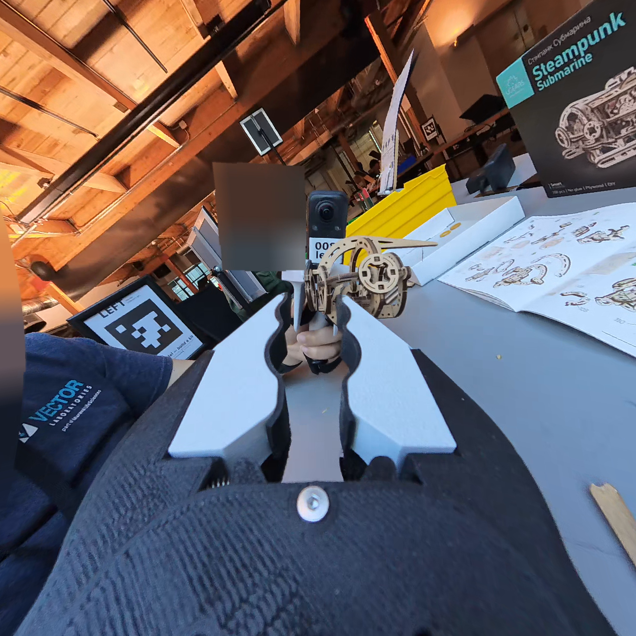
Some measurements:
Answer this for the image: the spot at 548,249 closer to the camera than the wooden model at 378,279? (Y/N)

N

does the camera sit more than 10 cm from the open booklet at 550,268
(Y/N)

Y

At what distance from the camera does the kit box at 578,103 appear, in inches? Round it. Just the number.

11

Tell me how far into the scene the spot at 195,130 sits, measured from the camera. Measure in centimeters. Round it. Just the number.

448

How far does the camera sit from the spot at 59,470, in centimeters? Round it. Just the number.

26

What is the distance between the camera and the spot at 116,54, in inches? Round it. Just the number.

110

